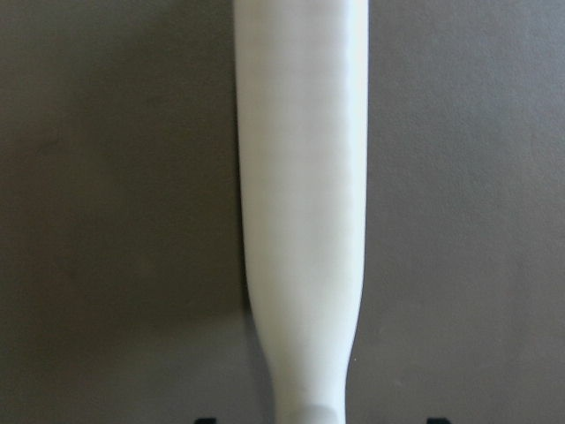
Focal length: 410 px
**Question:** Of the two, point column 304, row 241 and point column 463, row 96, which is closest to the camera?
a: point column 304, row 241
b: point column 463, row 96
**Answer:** a: point column 304, row 241

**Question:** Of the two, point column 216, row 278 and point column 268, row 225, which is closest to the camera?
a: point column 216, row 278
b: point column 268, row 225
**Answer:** b: point column 268, row 225

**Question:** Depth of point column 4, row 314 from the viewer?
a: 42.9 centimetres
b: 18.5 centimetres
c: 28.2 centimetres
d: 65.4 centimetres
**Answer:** b: 18.5 centimetres

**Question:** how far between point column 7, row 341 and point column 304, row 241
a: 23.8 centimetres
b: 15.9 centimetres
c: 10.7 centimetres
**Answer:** b: 15.9 centimetres

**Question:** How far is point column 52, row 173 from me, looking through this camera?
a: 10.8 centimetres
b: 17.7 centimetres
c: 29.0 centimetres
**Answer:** b: 17.7 centimetres

